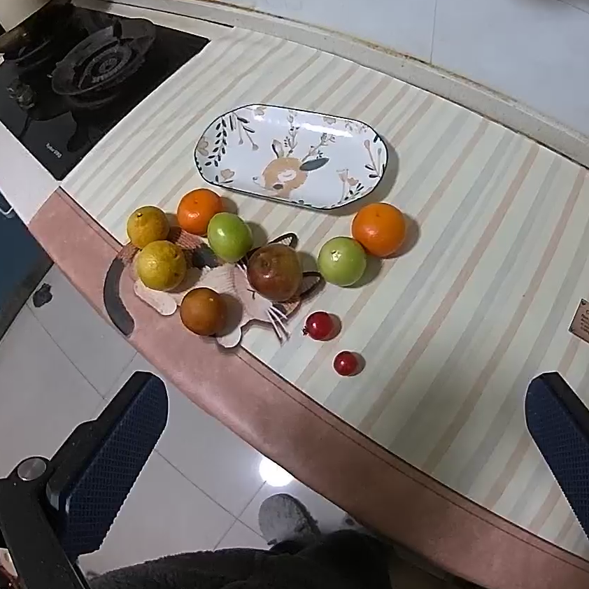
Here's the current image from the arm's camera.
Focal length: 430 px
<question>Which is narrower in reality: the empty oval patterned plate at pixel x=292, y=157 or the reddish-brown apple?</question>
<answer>reddish-brown apple</answer>
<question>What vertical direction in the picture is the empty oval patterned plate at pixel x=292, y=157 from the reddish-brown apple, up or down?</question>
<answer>up</answer>
